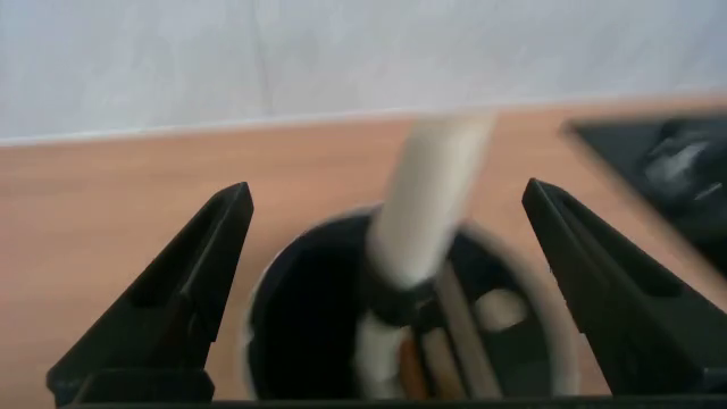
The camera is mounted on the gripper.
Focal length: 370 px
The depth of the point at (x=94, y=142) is 22.6 inches.
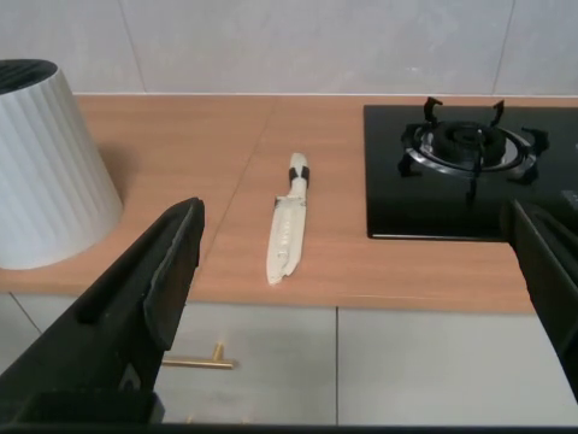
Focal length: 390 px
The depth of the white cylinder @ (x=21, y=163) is 16.4 inches.
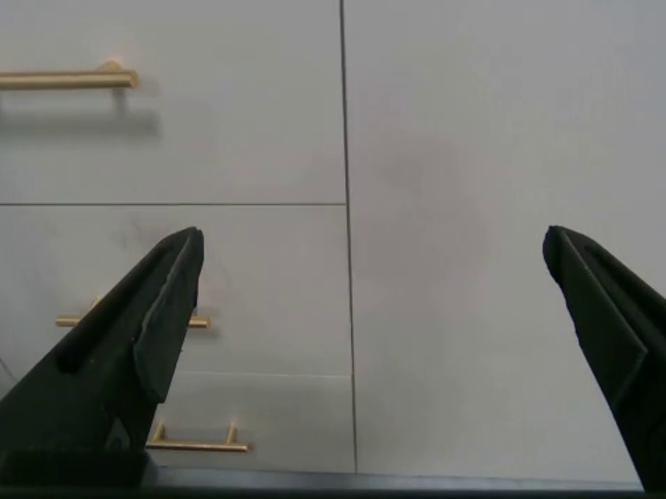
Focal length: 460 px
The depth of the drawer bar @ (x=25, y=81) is 10.5 inches.
